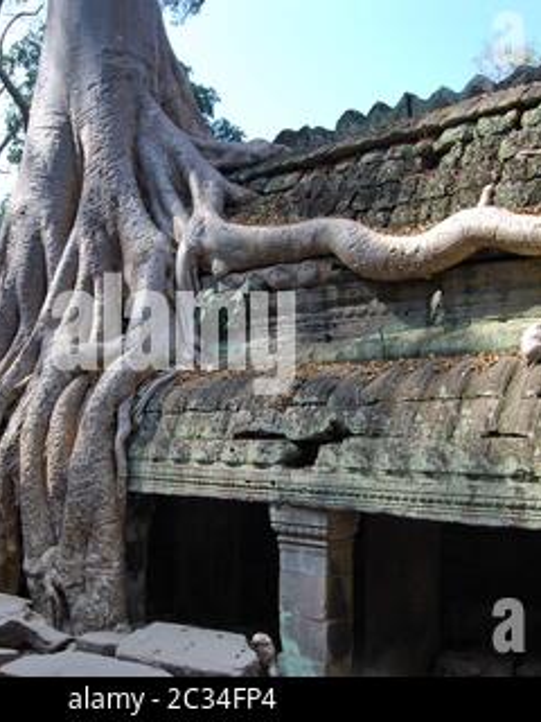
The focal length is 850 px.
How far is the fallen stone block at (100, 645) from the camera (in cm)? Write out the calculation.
Edges: (74, 640), (119, 644)
True span ≈ 25.3 cm
Apparent span = sqrt((119 - 74)^2 + (644 - 640)^2) = 45 px
Distance = focal length * true span / apparent span = 850 * 25.3 / 45 = 477.9 cm
